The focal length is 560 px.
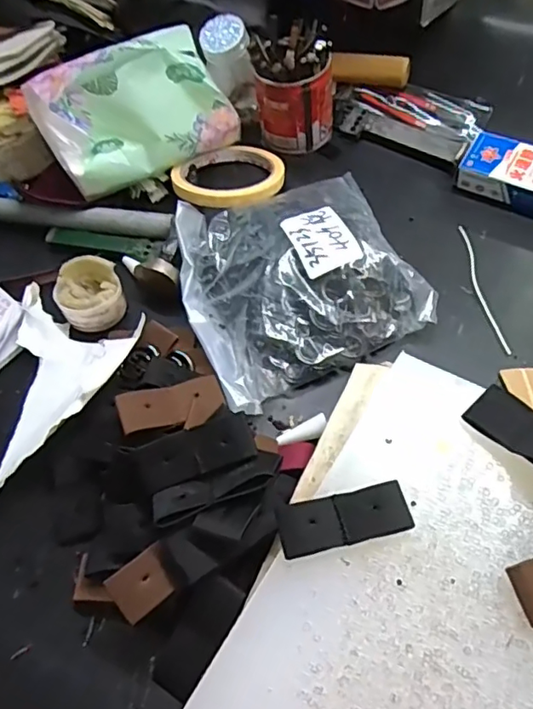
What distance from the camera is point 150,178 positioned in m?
0.47

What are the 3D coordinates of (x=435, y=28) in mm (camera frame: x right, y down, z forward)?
(141, -272, 467)

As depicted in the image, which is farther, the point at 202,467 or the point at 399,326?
the point at 399,326

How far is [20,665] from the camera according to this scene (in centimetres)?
29.6

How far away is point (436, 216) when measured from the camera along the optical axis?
0.44 metres

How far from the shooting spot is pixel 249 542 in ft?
0.93

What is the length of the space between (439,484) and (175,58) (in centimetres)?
36.5

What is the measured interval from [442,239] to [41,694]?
1.277 feet

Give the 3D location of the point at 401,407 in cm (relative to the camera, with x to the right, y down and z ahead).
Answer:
(7.3, 2.9, 30.5)

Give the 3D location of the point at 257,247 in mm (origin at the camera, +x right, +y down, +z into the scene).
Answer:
(-6, -75, 394)

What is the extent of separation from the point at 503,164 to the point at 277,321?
0.739ft

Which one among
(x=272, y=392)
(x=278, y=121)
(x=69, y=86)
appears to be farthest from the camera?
(x=278, y=121)

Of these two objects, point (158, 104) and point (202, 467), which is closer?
point (202, 467)

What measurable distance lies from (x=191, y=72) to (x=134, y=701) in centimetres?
42.5

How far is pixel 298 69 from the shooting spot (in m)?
0.43

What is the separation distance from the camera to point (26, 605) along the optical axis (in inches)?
12.33

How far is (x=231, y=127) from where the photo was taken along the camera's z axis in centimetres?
48.2

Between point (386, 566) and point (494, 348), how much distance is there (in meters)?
0.18

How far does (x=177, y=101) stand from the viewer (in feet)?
1.47

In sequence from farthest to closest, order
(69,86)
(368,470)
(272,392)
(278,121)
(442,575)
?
1. (278,121)
2. (69,86)
3. (272,392)
4. (368,470)
5. (442,575)

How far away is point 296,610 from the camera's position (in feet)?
0.84

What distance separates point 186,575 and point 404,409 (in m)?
0.14

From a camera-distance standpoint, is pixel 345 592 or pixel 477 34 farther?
pixel 477 34
